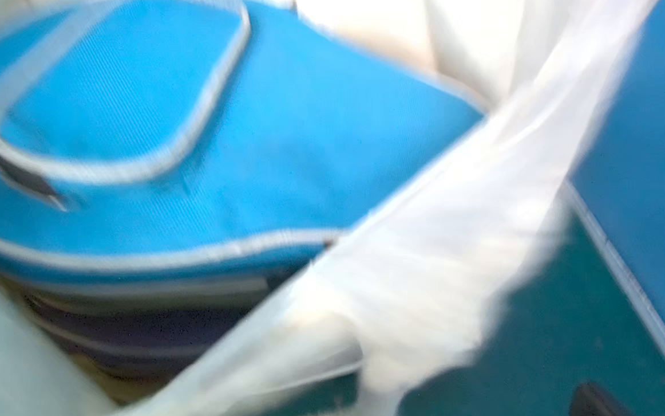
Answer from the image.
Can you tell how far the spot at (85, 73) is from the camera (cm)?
19.9 cm
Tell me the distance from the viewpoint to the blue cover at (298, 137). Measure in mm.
194 mm
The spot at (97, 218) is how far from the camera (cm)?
17.1 cm
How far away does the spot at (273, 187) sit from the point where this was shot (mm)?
181 mm
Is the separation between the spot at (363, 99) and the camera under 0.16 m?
no
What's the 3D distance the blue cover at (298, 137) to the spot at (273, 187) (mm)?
30 mm
